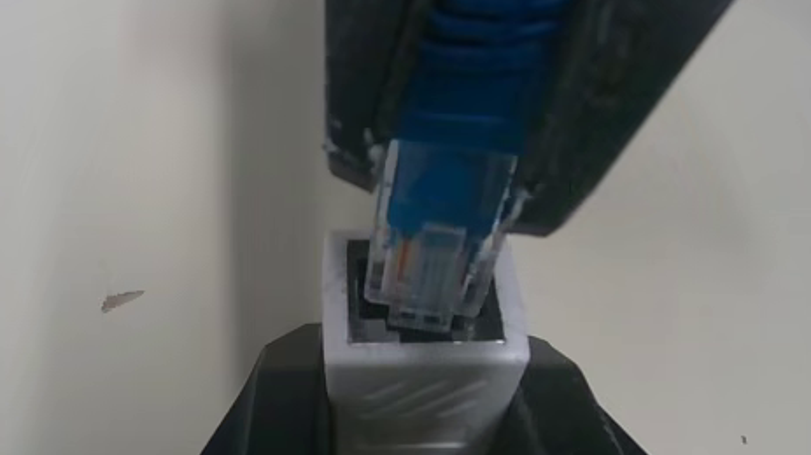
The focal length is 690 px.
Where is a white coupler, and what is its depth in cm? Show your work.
Position in the image: (424, 387)
Edges: (324, 362), (528, 362)
Apparent span = 528 - 324 = 204 px
True span ≈ 2.1 cm
Distance from the camera = focal length · true span / apparent span = 690 · 2.1 / 204 = 7.1 cm
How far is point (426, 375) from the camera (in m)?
0.071
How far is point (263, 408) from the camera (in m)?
0.070
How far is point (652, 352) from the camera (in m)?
0.106
